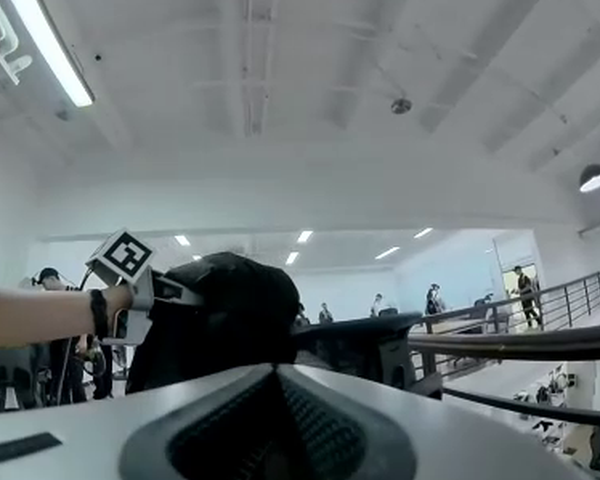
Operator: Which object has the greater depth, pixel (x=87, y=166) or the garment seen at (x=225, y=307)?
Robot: pixel (x=87, y=166)
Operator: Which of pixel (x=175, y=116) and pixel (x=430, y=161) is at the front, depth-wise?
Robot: pixel (x=175, y=116)
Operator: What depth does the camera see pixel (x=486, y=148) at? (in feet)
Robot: 11.9
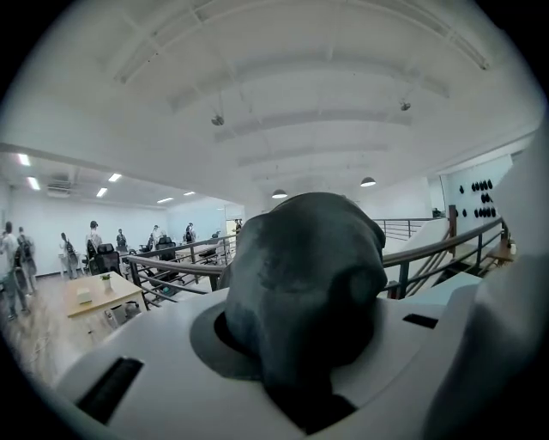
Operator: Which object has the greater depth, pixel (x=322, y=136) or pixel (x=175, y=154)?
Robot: pixel (x=322, y=136)
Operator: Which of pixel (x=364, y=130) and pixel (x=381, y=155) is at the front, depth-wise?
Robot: pixel (x=364, y=130)
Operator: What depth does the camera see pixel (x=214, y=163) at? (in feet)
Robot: 10.4
